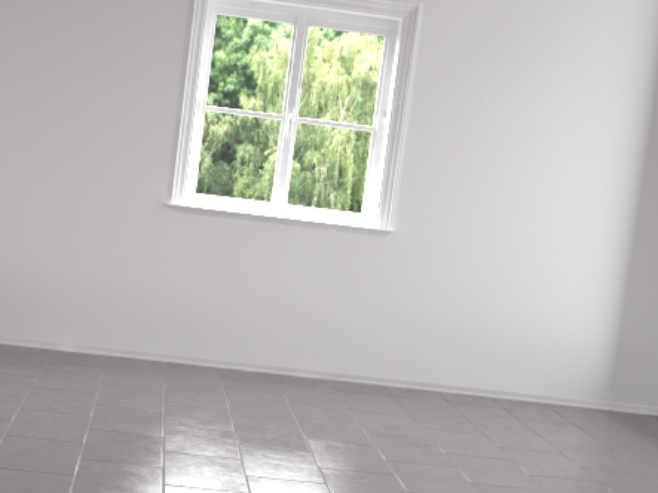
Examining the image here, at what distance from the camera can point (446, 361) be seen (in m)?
7.33

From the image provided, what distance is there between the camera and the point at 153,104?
7.02 m

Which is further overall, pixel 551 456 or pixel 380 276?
pixel 380 276

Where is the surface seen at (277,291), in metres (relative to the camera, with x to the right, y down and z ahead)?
(-0.29, 0.25, 7.18)

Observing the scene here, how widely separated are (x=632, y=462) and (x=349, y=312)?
1850mm

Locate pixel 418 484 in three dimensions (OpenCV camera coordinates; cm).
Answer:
(34, 91, 504)

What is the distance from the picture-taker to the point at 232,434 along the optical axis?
5507mm

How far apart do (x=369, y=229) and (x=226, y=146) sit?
36.2 inches

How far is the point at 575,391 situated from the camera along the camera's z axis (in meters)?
7.43

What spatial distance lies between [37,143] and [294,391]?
6.23 ft

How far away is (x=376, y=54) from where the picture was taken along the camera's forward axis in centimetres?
736

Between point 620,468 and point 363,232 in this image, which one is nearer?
point 620,468

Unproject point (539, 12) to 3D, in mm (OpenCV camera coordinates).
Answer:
(1140, -1266, 7243)

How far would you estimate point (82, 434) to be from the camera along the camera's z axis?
514 cm

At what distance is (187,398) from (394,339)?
60.3 inches

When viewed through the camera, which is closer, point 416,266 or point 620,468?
point 620,468

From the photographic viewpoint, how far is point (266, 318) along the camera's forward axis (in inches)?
283

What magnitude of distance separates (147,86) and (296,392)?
1.81 metres

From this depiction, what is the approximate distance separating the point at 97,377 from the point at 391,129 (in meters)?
2.12

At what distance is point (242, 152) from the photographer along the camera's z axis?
7310 mm

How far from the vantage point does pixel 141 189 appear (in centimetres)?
705
